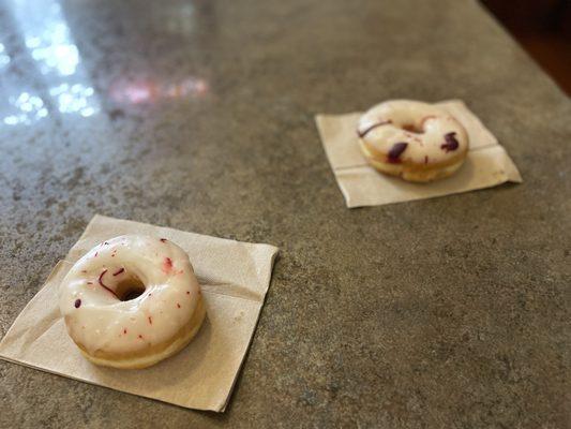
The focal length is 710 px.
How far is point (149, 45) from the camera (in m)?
0.704
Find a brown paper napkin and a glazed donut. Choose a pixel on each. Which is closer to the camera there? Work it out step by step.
Brown paper napkin: at (399, 190), depth ≈ 54.9 cm
Glazed donut: at (132, 301), depth ≈ 43.6 cm
Comparison: 43.6 < 54.9
Closer to the camera: glazed donut
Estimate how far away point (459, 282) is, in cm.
48.8
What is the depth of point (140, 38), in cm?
71.5
